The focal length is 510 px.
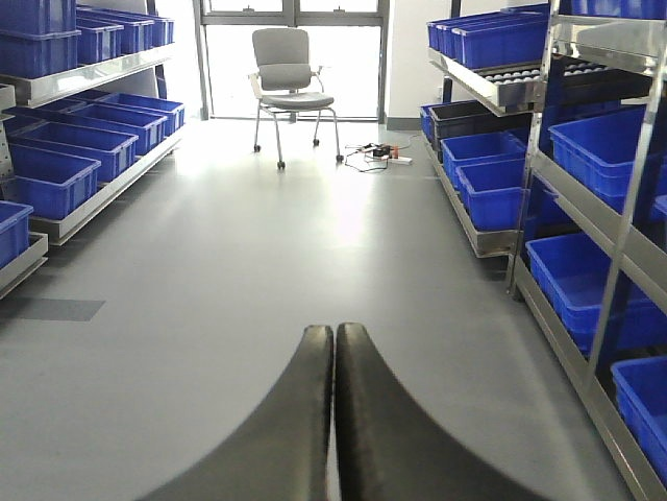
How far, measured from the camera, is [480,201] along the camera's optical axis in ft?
6.476

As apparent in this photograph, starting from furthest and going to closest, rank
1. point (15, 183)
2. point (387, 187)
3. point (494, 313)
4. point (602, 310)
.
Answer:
1. point (387, 187)
2. point (15, 183)
3. point (494, 313)
4. point (602, 310)

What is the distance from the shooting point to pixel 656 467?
1.004 m

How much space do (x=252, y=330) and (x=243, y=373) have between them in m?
0.237

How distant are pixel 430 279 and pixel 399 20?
2865mm

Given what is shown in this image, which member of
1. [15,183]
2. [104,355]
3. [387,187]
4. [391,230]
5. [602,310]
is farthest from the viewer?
[387,187]

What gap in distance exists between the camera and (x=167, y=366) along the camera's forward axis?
5.264 ft

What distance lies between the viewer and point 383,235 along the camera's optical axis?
254.7 centimetres

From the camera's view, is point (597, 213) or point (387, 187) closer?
point (597, 213)

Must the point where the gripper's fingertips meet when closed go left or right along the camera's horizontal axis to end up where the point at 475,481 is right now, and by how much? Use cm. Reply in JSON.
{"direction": "right", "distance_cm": 1.8}

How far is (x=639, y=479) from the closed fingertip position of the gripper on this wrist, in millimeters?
1204

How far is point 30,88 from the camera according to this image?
75.13 inches

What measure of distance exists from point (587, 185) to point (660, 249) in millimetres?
377

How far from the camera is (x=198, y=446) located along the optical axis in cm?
133.9

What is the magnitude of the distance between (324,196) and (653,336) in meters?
2.036

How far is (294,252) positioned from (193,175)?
1.352 m

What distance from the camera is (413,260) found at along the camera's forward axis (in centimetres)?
229.7

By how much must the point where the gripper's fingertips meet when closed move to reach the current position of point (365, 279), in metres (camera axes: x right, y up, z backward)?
(0.142, -0.158, -2.030)

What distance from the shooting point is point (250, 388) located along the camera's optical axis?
152.4cm

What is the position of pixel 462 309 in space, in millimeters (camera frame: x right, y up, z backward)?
(487, -281, -1925)

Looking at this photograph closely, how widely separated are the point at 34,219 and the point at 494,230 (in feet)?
6.041

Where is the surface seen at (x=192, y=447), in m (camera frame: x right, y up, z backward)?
(-0.356, -0.547, -1.336)

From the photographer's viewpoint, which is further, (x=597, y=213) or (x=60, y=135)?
(x=60, y=135)

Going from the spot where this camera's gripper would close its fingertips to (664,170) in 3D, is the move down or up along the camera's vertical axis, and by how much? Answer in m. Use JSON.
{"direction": "up", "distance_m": 0.164}

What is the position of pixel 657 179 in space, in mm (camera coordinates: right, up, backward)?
(689, 117, -1100)

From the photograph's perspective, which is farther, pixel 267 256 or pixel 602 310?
pixel 267 256

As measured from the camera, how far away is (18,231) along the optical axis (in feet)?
5.934
